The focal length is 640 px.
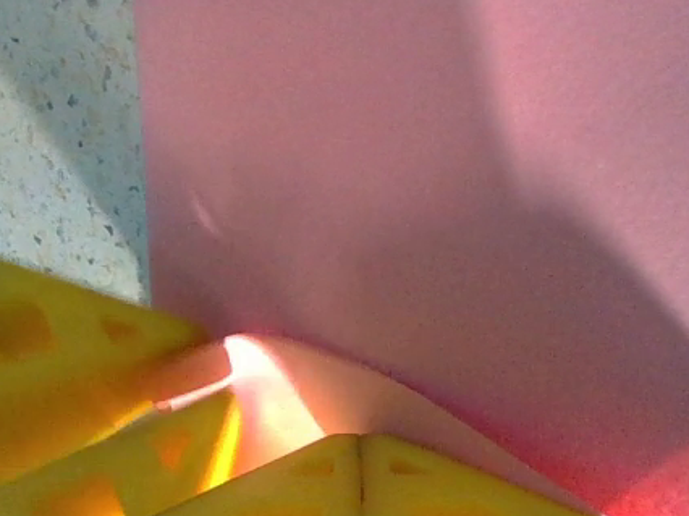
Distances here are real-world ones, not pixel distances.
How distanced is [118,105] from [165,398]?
0.177 ft

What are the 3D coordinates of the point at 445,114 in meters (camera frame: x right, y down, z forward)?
(0.012, -0.017, 0.075)

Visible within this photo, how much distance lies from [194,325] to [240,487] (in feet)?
0.125

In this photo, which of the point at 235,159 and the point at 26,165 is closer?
the point at 235,159

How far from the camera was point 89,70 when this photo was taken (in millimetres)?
120

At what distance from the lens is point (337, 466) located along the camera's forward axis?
0.080m

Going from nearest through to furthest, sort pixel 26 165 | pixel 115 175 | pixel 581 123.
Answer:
1. pixel 581 123
2. pixel 115 175
3. pixel 26 165

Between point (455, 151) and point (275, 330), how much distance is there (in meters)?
0.043

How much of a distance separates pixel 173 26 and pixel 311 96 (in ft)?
0.104

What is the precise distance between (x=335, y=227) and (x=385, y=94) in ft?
0.066

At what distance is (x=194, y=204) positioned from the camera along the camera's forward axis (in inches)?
4.25

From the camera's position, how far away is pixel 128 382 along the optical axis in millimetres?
98

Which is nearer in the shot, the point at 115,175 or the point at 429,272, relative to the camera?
the point at 429,272

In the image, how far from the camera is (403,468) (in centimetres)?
8.0

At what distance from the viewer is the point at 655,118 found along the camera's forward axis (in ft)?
0.201

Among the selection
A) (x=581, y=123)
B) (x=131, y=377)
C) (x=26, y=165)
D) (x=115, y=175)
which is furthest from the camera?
(x=26, y=165)

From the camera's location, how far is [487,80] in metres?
0.071

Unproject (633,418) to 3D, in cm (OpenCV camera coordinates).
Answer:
(3.2, 1.7, 6.9)

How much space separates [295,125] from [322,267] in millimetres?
21

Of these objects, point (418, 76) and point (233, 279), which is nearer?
point (418, 76)

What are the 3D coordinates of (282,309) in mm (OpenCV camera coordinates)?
(-10, 8, 100)

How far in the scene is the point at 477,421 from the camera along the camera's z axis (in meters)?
0.081

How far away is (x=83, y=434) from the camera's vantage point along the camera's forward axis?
0.101m
